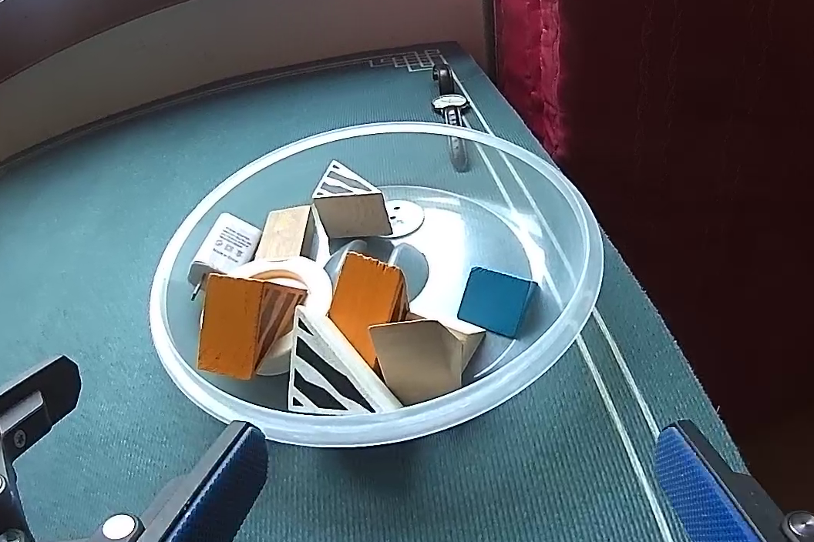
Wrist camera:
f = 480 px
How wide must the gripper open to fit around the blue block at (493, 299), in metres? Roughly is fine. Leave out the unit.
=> 0.03
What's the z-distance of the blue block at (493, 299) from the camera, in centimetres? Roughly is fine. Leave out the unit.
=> 22
